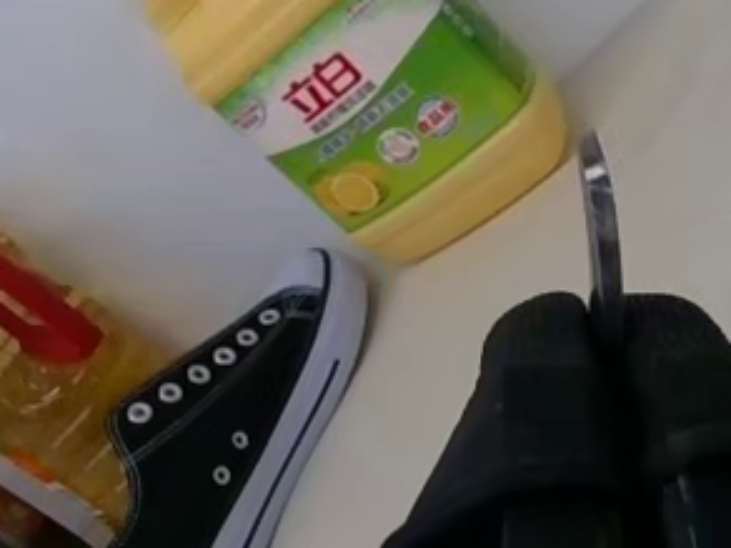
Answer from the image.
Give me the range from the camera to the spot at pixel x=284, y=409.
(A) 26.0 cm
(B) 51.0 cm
B
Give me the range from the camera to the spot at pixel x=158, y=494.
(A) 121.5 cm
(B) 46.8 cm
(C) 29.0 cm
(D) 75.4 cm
B
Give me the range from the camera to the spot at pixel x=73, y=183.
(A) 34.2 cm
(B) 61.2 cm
B
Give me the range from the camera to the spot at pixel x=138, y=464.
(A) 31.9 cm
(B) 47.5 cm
B
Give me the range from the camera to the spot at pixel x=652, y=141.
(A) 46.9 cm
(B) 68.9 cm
A
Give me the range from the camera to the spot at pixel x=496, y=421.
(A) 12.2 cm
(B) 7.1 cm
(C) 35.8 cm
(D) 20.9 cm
B
